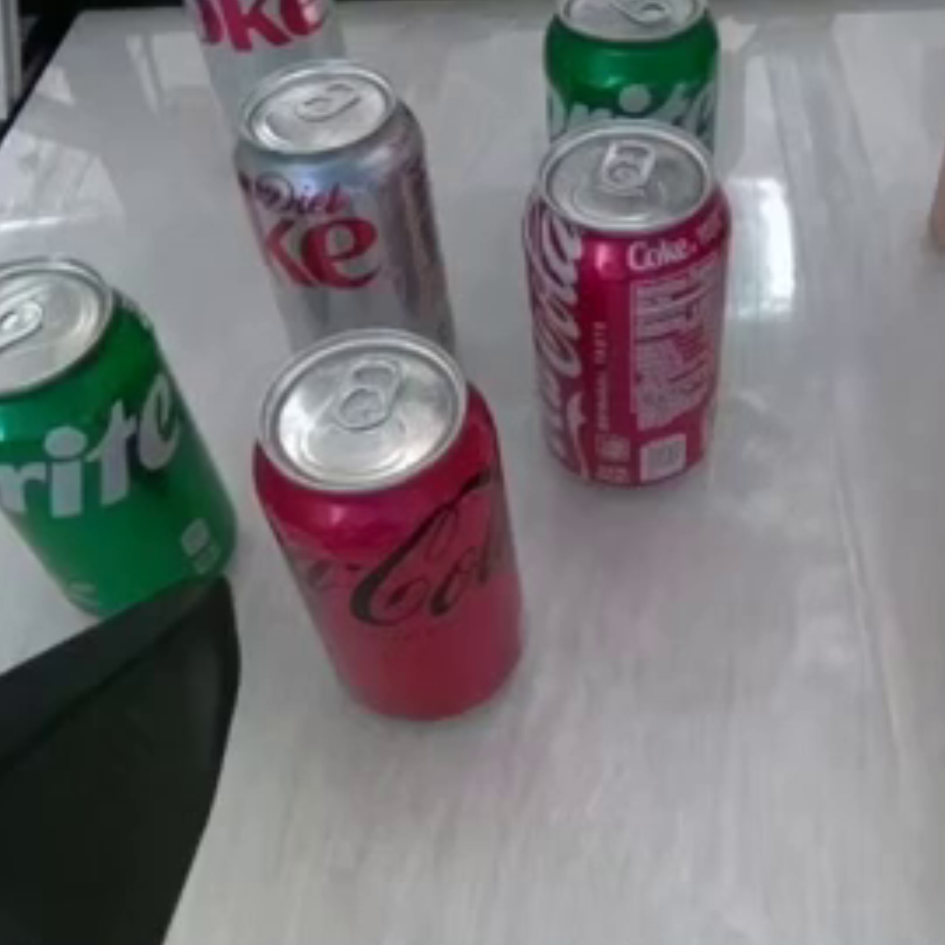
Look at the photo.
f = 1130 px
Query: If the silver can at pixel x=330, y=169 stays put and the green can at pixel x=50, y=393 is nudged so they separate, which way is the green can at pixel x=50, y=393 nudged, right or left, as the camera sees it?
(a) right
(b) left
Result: b
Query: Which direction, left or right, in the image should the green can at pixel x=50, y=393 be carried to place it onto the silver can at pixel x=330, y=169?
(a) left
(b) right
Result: b
